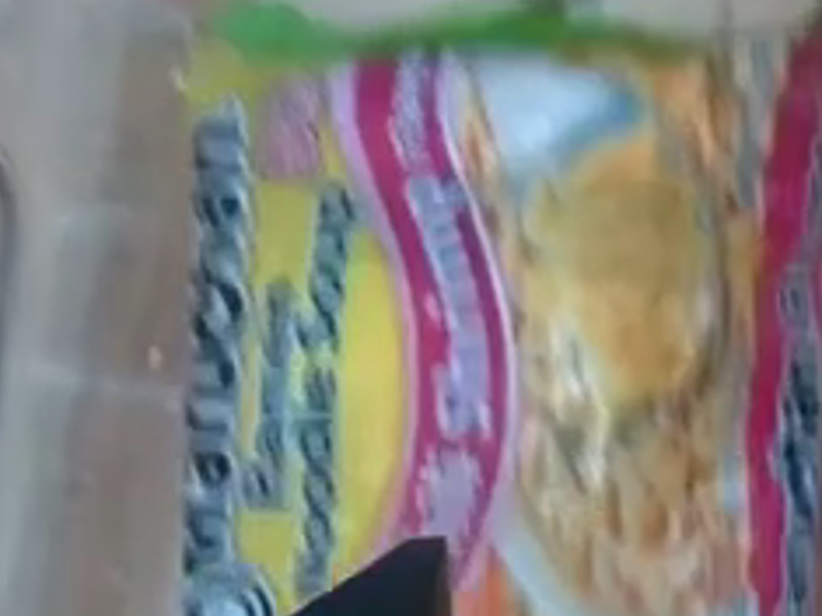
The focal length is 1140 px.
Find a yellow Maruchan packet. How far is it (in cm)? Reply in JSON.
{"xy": [512, 281], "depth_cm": 17.5}
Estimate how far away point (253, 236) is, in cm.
19.2
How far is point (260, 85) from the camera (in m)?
0.196
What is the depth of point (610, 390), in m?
0.170
